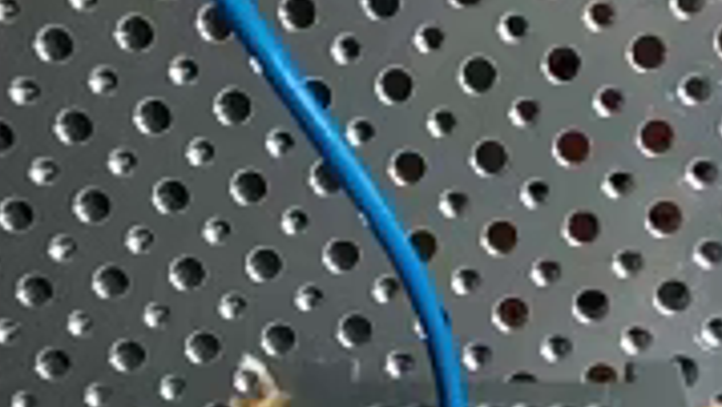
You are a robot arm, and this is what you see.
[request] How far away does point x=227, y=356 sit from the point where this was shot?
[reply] 0.316 meters
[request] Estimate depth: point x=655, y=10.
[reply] 0.278 meters
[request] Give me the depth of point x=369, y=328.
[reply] 0.312 meters
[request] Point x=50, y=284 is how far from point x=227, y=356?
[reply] 0.049 meters
